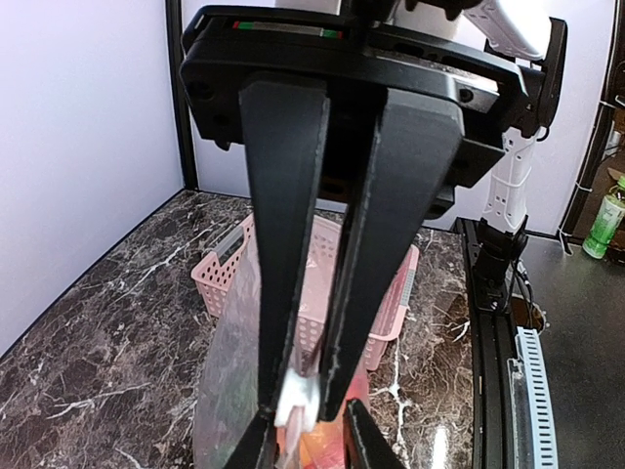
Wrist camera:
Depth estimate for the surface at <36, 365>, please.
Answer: about 38.1 centimetres
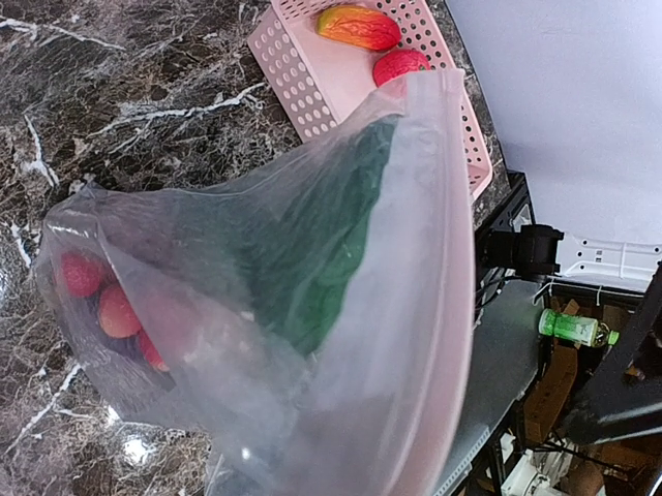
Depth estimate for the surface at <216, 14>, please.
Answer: about 29.4 centimetres
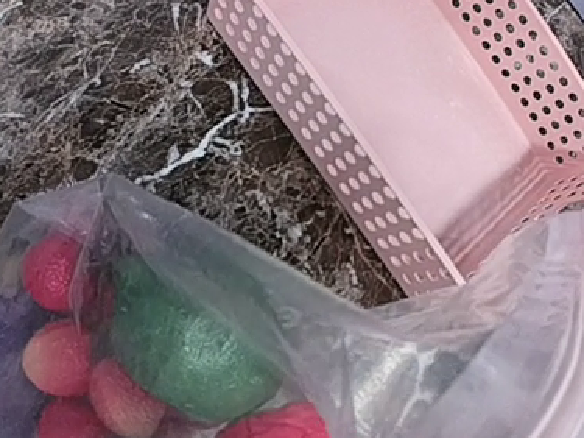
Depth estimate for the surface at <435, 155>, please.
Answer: about 40.4 centimetres
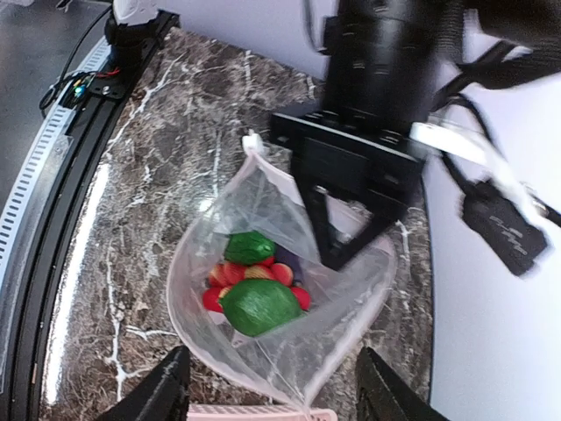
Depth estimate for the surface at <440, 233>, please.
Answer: about 65.3 centimetres
